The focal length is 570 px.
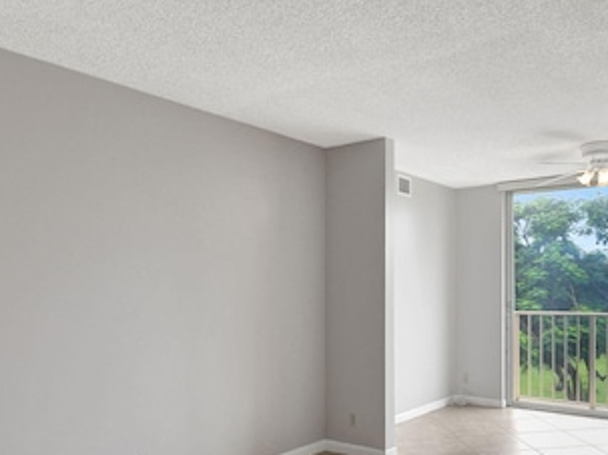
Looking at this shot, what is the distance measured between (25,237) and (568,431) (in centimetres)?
444

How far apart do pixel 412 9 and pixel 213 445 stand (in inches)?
116

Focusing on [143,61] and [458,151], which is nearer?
[143,61]

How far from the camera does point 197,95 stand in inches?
146

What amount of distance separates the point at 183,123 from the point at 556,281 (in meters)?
4.12

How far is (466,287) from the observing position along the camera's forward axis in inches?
246

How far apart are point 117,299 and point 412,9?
2248 millimetres

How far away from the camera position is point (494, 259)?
19.9 feet

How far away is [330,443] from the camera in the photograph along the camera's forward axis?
457cm

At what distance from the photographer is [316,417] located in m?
4.57

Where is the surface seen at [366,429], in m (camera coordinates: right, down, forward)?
(0.50, 1.59, 4.34)

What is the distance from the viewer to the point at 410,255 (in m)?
5.69

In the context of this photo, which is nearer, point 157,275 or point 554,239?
point 157,275

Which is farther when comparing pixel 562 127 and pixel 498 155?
pixel 498 155

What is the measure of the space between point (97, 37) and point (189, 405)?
2169 millimetres

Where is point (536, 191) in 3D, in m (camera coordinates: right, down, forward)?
(2.53, -0.39, 5.91)

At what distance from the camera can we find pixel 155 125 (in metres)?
3.75

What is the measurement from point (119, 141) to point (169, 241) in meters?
0.64

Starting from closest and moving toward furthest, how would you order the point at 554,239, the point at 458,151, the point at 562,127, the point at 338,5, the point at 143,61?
the point at 338,5
the point at 143,61
the point at 562,127
the point at 458,151
the point at 554,239

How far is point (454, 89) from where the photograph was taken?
3307 mm

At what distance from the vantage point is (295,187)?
180 inches

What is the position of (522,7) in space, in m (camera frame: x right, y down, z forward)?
(0.91, -0.90, 2.31)

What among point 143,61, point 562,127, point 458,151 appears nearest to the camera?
point 143,61
